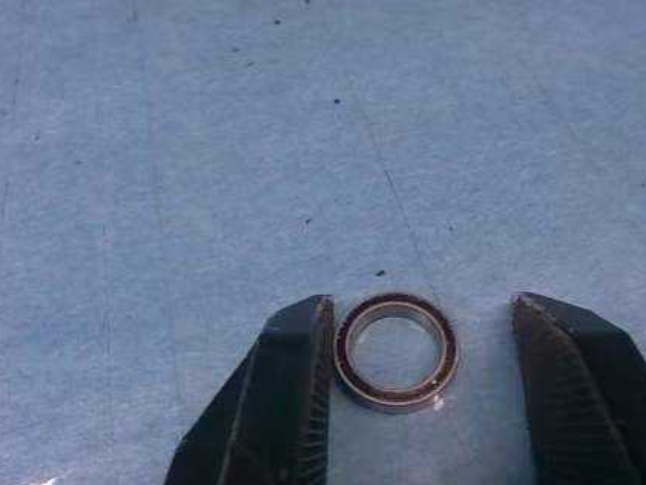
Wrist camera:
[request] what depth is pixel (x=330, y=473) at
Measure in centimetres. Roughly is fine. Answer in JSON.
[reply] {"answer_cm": 9}
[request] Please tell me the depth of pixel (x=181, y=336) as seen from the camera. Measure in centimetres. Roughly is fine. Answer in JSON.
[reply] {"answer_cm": 11}
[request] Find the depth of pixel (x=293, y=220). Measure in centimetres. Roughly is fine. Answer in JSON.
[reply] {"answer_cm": 12}
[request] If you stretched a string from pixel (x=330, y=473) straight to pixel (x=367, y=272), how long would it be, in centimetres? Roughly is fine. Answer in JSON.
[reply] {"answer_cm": 4}
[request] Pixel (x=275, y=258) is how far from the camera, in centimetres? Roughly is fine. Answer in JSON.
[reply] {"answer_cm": 12}
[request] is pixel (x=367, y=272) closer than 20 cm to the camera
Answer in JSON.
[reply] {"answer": true}
